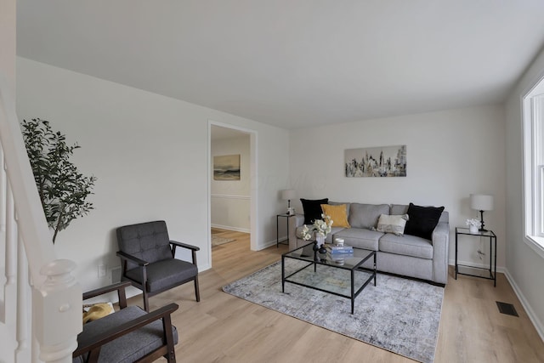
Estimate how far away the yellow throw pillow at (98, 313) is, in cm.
187.8
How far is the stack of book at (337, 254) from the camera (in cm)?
307.8
